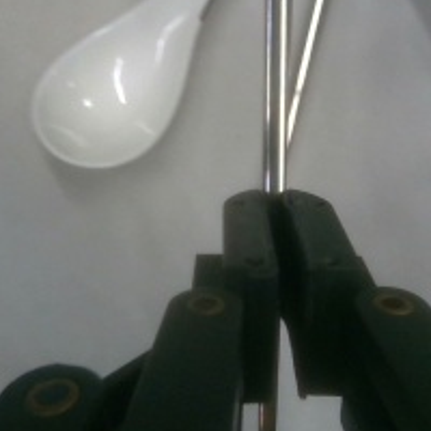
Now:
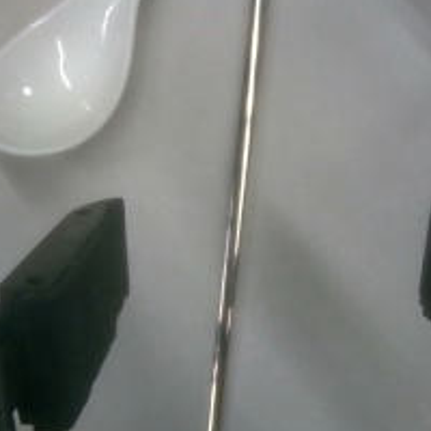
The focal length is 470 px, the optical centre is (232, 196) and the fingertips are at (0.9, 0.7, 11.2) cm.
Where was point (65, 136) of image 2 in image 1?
[118, 152]
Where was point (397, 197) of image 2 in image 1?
[400, 240]
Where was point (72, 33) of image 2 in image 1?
[132, 48]
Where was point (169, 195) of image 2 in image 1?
[203, 213]
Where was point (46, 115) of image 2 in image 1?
[102, 128]
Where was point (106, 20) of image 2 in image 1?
[165, 40]
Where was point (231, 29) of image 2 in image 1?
[280, 63]
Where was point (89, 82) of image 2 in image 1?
[143, 101]
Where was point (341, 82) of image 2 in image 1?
[370, 129]
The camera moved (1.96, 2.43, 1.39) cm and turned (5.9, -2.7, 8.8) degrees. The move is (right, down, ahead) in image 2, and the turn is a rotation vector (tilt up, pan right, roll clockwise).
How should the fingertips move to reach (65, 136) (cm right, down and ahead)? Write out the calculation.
Match in image 1: (118, 152)
Lens distortion: small
Without the rotation = (118, 152) rotated by (-5.9, 2.7, -8.8) degrees = (140, 217)
Parallax in y = 217 − 136 = 81 px
Pixels from centre = 217 − 196 = 21 px
Depth = (focal length × move down − pixels from centre × move ahead) ÷ parallax = (470 × 2.43 − 21 × 1.39) ÷ 81 = (1142.1 − 29.19) ÷ 81 = 1112.91 ÷ 81 = 13.7 cm
Right of the camera = (x − centre x) × depth ÷ focal length = (65 − 232) × 13.7 ÷ 470 = -4.9 cm
Down from the camera = (y − centre y) × depth ÷ focal length = (136 − 196) × 13.7 ÷ 470 = -1.7 cm
From the fingertips = (right, down, depth) − fingertips = (-4.9, -1.7, 13.7) − (0.9, 0.7, 11.2) = (-5.8, -2.4, 2.5) cm
If I closed now, would that point be between the fingertips? no
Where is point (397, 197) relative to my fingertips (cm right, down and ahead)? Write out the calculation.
Match in image 1: (400, 240)
Lens distortion: small
Without the rotation = (400, 240) rotated by (-5.9, 2.7, -8.8) degrees = (436, 262)
Parallax in y = 262 − 197 = 65 px
Pixels from centre = 262 − 196 = 66 px
Depth = (focal length × move down − pixels from centre × move ahead) ÷ parallax = (470 × 2.43 − 66 × 1.39) ÷ 65 = (1142.1 − 91.74) ÷ 65 = 1050.36 ÷ 65 = 16.2 cm
Right of the camera = (x − centre x) × depth ÷ focal length = (397 − 232) × 16.2 ÷ 470 = 5.7 cm
Down from the camera = (y − centre y) × depth ÷ focal length = (197 − 196) × 16.2 ÷ 470 = 0.0 cm
From the fingertips = (right, down, depth) − fingertips = (5.7, 0.0, 16.2) − (0.9, 0.7, 11.2) = (4.8, -0.7, 5.0) cm
If I closed now, would that point be between the fingertips? no
